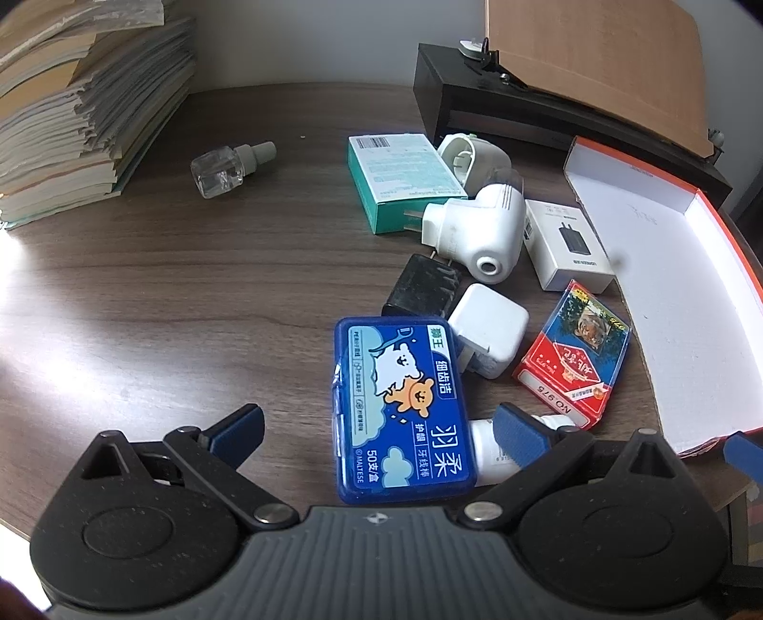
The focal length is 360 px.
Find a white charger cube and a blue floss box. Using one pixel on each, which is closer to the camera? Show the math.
White charger cube: at (487, 329), depth: about 18.3 cm
Blue floss box: at (403, 410), depth: about 15.1 cm
Comparison: 15.1 < 18.3
Answer: blue floss box
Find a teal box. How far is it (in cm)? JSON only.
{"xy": [403, 174], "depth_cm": 24.8}
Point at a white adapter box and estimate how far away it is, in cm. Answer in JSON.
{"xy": [568, 246], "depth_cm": 23.2}
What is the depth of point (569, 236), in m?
0.238
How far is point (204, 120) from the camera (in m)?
0.351
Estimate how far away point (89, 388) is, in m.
0.169
